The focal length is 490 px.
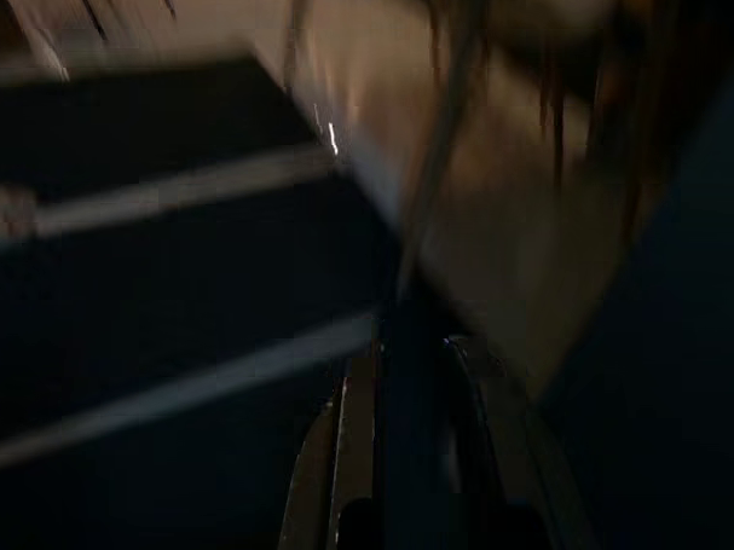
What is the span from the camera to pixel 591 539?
0.215 feet

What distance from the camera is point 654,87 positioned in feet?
3.094

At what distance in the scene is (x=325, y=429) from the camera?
8.0 centimetres

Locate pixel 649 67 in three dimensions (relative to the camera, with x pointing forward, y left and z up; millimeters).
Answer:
(925, -542, 398)

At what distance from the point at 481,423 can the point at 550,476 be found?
0.013 meters

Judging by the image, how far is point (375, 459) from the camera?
0.077 metres

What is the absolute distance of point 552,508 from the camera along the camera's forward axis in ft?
0.217

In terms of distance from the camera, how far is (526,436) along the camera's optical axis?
0.077m

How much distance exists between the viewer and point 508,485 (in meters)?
0.070

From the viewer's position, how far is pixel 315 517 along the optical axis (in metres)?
0.066

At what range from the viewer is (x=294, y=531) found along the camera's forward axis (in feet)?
0.217

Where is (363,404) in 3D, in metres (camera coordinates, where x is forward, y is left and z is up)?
(0.082, 0.001, -0.022)

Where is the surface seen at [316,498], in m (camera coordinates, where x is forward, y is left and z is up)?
(0.068, 0.007, -0.031)
